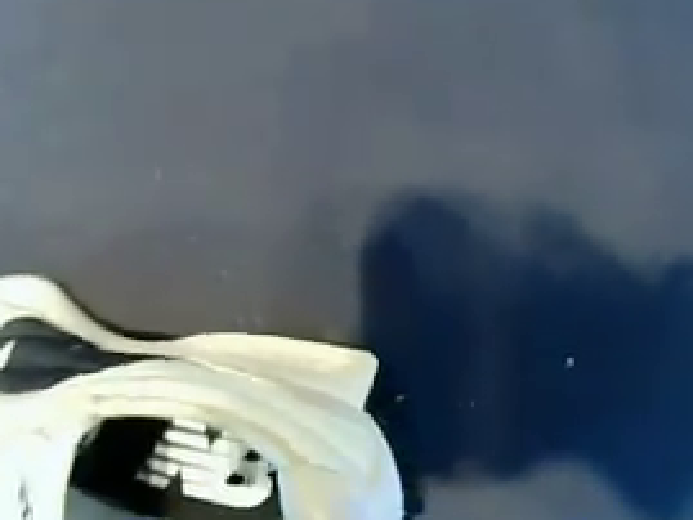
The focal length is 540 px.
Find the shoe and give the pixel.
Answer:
(127, 462)

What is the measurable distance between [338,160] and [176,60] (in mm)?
90

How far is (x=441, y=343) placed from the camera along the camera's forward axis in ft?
0.72

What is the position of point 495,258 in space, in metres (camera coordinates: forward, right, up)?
(0.219, 0.061, 0.001)

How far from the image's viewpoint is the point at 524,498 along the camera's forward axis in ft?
0.71

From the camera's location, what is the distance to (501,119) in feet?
0.72

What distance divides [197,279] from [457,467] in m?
0.14

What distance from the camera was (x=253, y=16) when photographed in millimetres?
227

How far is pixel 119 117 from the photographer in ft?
0.75

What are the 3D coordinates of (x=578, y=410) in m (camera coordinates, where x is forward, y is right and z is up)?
(0.215, 0.102, -0.063)

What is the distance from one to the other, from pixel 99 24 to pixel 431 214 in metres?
0.19

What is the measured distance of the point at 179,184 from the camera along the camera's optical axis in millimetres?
227

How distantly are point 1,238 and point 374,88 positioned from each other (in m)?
0.19

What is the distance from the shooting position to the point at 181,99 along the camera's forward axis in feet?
0.75

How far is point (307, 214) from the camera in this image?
0.22 m
